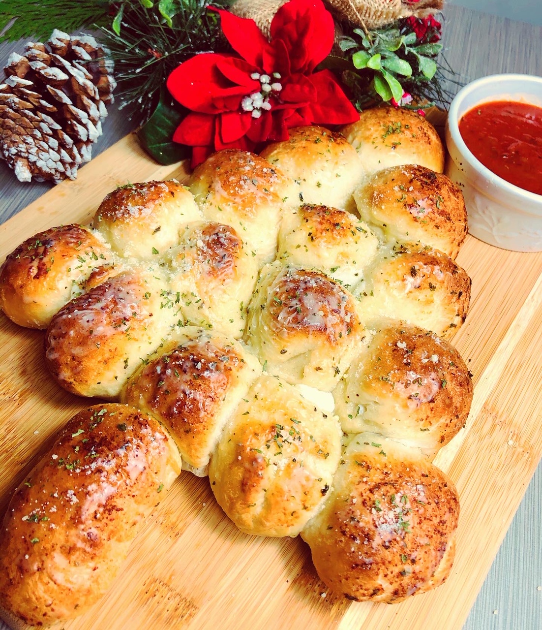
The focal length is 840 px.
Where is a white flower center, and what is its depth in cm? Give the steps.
Pixel: (262, 95)
Endpoints: (251, 111), (275, 72)
Size in the image = √((275 - 251)² + (111 - 72)²) = 46 px
True size ≈ 2.7 cm
Distance = focal length · true size / size in the image = 840 · 2.7 / 46 = 49.3 cm
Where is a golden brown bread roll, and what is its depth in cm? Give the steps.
Pixel: (384, 523)
Endpoints: (368, 599), (402, 444)
Size in the image = √((402 - 368)² + (599 - 444)²) = 159 px
True size ≈ 7.4 cm
Distance = focal length · true size / size in the image = 840 · 7.4 / 159 = 39.1 cm
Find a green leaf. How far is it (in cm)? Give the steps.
Pixel: (164, 132)
Endpoints: (163, 163), (164, 88)
Size in the image = √((164 - 163)² + (163 - 88)²) = 75 px
True size ≈ 4.6 cm
Distance = focal length · true size / size in the image = 840 · 4.6 / 75 = 51.5 cm
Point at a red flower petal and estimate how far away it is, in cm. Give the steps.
Pixel: (202, 84)
Endpoints: (169, 75), (243, 95)
Size in the image = √((243 - 169)² + (95 - 75)²) = 77 px
True size ≈ 4.6 cm
Distance = focal length · true size / size in the image = 840 · 4.6 / 77 = 50.2 cm
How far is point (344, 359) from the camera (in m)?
0.422
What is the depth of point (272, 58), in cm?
50.0
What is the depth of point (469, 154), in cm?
49.2
